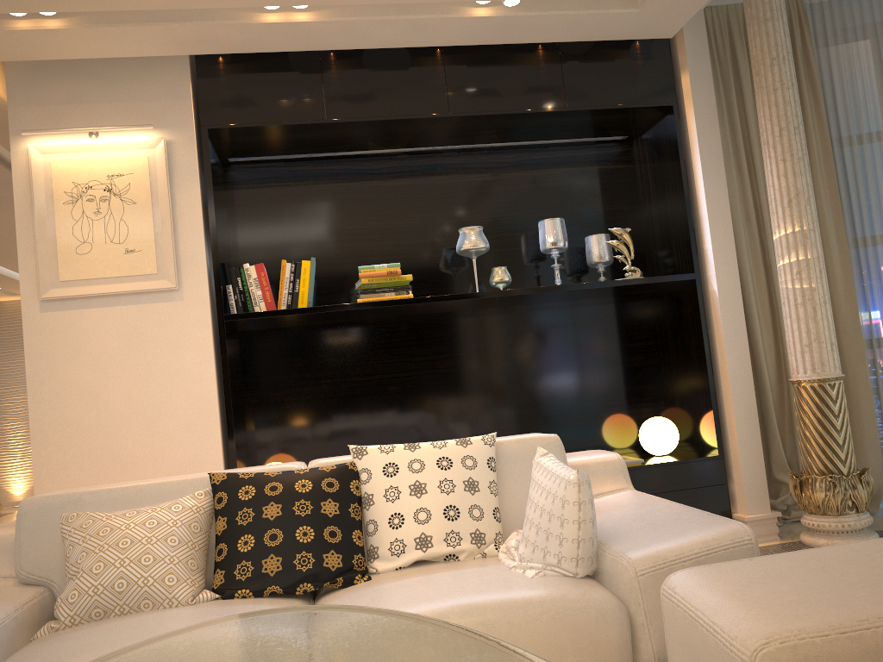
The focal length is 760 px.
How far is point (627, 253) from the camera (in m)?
4.055
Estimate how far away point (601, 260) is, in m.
4.276
